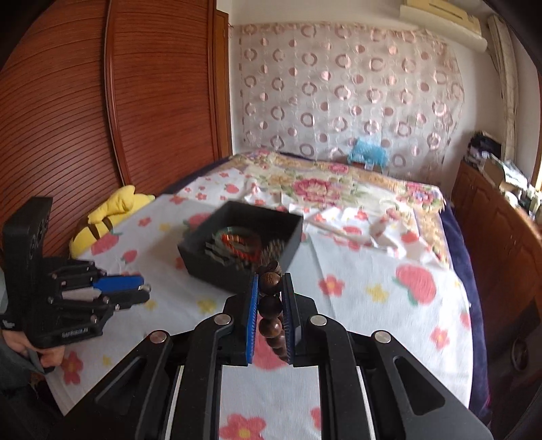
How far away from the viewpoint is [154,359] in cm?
5.2

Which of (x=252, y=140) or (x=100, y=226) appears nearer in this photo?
(x=100, y=226)

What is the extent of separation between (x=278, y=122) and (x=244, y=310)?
7.191ft

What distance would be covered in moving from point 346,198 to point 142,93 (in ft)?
3.74

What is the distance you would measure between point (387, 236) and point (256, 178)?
2.494 feet

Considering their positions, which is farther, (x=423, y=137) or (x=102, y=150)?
(x=423, y=137)

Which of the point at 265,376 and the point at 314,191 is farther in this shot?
the point at 314,191

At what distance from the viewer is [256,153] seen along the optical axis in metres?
1.42

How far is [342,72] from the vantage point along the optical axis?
4.648ft

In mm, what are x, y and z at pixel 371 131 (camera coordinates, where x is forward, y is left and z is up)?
(1646, -958, 913)

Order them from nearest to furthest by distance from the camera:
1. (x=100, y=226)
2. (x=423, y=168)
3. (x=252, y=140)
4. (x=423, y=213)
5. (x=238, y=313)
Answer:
1. (x=238, y=313)
2. (x=100, y=226)
3. (x=423, y=213)
4. (x=423, y=168)
5. (x=252, y=140)

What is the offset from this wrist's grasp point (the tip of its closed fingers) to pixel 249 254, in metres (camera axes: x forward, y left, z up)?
(0.145, 0.028, 0.002)

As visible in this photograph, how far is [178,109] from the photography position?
0.93m

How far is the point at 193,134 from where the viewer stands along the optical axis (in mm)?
1098

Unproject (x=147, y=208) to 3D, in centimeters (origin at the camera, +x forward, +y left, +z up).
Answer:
(43.2, 29.1, 4.6)

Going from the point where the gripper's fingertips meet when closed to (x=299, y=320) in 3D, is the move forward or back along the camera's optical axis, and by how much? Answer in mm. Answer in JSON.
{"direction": "back", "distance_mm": 48}

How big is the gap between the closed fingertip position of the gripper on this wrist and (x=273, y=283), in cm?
1.9

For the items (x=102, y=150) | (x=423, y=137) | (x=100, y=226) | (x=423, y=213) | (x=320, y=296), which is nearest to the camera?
(x=320, y=296)

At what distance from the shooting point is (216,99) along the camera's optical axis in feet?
3.76

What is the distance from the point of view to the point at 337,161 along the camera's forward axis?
1.96 metres

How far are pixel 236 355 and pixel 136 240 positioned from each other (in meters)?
0.37

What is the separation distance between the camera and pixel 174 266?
0.29 metres

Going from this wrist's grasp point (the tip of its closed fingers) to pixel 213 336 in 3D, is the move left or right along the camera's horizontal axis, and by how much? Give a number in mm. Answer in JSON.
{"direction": "left", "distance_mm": 22}

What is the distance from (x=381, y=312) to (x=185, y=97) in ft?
4.15

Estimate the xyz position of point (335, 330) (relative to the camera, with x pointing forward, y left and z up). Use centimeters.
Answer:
(7.2, -2.6, -4.0)

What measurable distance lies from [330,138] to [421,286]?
6.253 feet

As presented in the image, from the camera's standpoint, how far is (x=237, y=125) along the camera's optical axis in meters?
2.15
